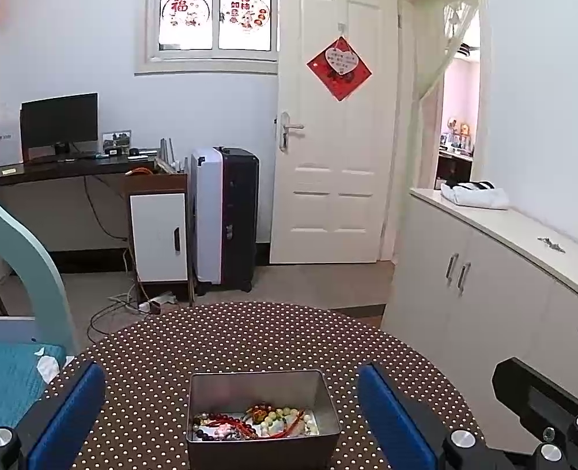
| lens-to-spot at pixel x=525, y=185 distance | 1.34 meters |
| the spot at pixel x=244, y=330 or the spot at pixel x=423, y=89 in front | the spot at pixel x=244, y=330 |
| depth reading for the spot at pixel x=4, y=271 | 1.87 meters |
